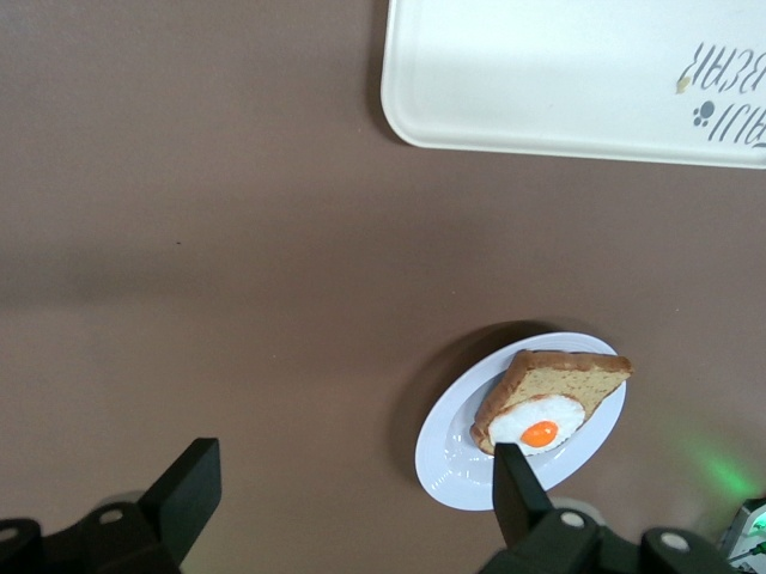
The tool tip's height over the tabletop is 8 inches.
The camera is 12 inches above the tabletop.
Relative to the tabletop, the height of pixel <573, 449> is 1 inch.
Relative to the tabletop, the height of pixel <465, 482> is 1 inch.
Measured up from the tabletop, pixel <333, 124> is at 0 inches.
